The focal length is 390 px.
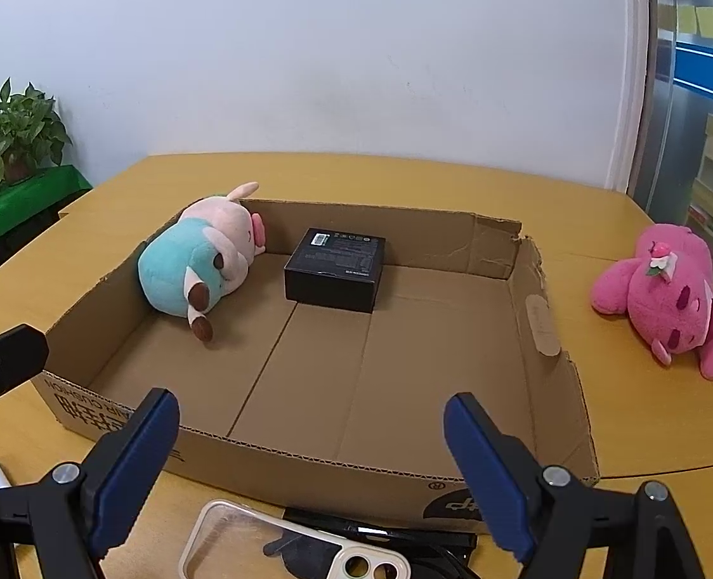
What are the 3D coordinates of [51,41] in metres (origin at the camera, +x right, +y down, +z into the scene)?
(-0.943, -0.806, 0.763)

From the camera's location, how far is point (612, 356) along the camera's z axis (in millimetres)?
381

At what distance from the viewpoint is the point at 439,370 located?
364 millimetres

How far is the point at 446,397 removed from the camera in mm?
337

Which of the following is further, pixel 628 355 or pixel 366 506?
pixel 628 355

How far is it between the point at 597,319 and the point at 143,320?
21.95 inches

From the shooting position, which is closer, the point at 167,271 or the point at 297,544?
the point at 297,544

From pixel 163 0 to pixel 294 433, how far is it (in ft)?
3.482

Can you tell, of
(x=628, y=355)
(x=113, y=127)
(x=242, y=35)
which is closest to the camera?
(x=628, y=355)

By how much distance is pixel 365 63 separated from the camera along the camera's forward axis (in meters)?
0.795

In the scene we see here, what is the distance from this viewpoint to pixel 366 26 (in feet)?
2.435

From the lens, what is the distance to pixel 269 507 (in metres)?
0.249

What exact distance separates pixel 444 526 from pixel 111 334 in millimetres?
358

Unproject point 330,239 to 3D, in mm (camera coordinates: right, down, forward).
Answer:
(-31, -60, 469)

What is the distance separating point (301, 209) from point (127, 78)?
844 millimetres

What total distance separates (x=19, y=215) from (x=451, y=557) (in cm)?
132.8

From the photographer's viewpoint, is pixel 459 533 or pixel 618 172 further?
pixel 618 172

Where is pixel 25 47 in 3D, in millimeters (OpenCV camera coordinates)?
(-1099, -842, 765)

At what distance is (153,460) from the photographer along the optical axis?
0.084 metres

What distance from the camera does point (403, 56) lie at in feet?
2.541

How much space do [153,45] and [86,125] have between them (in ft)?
1.243

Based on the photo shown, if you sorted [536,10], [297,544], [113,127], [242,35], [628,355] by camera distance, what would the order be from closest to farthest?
1. [297,544]
2. [628,355]
3. [536,10]
4. [242,35]
5. [113,127]

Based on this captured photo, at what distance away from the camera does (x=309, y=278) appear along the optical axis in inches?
16.38
